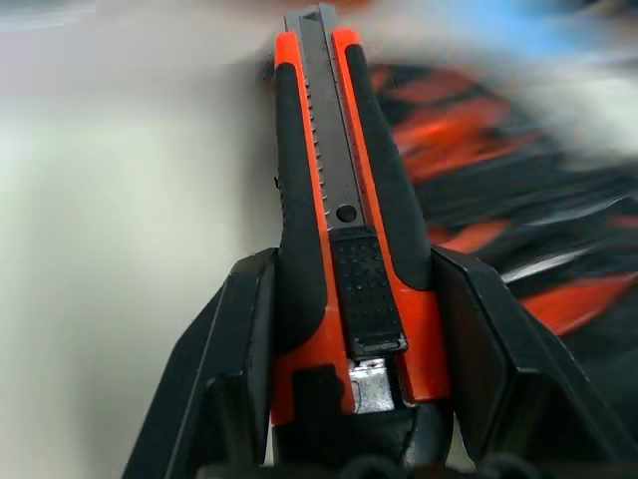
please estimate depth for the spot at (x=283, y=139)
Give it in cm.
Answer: 11.3 centimeters.
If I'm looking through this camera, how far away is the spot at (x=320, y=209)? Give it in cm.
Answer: 9.9 centimeters.
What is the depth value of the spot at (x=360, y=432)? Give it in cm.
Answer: 7.3 centimeters.
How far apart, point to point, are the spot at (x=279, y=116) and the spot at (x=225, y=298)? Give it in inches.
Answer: 2.6 inches.
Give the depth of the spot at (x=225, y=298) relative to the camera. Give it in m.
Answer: 0.071 meters.
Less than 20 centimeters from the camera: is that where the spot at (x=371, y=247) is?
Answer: Yes.
